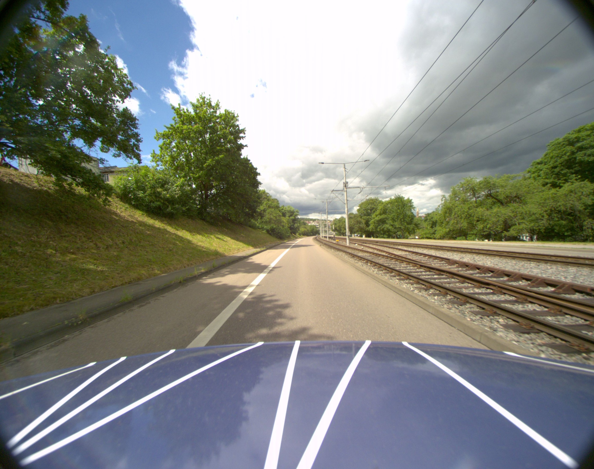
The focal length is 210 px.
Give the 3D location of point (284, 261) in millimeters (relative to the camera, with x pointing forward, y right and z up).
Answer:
(13248, -846, -1568)

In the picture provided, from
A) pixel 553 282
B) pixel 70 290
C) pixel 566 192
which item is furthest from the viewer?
pixel 566 192

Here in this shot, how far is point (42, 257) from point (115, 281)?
2.43 meters

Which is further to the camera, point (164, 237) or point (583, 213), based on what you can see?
point (583, 213)

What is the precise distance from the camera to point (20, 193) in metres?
9.49

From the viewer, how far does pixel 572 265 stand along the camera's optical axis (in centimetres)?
856

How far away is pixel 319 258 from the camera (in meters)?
14.8

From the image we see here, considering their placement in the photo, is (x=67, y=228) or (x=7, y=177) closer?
(x=67, y=228)

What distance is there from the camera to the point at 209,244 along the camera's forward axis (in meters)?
16.9

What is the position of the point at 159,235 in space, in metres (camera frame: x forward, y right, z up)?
(13.59, -9.06, 0.07)

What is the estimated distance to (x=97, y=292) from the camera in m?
5.80

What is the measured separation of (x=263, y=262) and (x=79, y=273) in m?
8.05

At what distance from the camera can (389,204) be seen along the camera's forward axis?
61.6m

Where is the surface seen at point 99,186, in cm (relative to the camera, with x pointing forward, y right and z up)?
(936, -891, 224)

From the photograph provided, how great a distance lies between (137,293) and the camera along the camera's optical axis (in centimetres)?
605

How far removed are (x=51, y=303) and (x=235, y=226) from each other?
29347mm

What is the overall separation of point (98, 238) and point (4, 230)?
2610mm

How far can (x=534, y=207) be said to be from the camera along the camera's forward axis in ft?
84.3

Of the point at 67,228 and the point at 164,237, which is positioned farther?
the point at 164,237

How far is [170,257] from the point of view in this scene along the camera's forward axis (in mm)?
10618

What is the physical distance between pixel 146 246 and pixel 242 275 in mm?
5859

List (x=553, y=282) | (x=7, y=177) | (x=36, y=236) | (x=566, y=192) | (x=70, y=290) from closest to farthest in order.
(x=70, y=290)
(x=553, y=282)
(x=36, y=236)
(x=7, y=177)
(x=566, y=192)

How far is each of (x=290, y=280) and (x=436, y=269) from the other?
6378 millimetres
